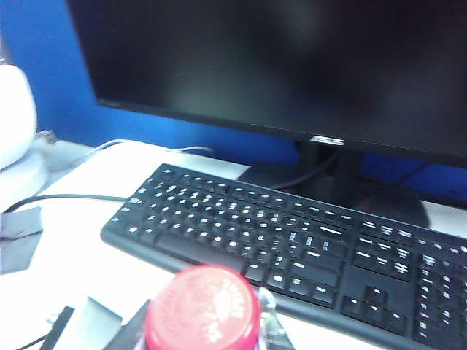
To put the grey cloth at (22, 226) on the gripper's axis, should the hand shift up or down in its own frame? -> To aim directly at the grey cloth at (22, 226), the end effector must shift, in its own frame, down.
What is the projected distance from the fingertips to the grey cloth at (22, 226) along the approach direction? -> The grey cloth at (22, 226) lies ahead of the gripper tips, along the gripper axis, by 26.7 centimetres.
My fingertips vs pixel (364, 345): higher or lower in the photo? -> The fingertips are higher in the photo.
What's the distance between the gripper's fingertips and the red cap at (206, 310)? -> The separation between the fingertips and the red cap at (206, 310) measures 0.6 centimetres.
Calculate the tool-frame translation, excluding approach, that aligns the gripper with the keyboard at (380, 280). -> Aligning the claw with the keyboard at (380, 280) in the tool frame takes 15.0 centimetres right and 18.8 centimetres down.
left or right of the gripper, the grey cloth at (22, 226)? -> Relative to the end effector, the grey cloth at (22, 226) falls on the left.
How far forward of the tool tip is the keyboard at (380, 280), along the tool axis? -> In the pointing direction, the distance still to close between the jaws and the keyboard at (380, 280) is 17.3 centimetres.
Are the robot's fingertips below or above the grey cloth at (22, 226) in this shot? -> In the shot, the robot's fingertips are below the grey cloth at (22, 226).
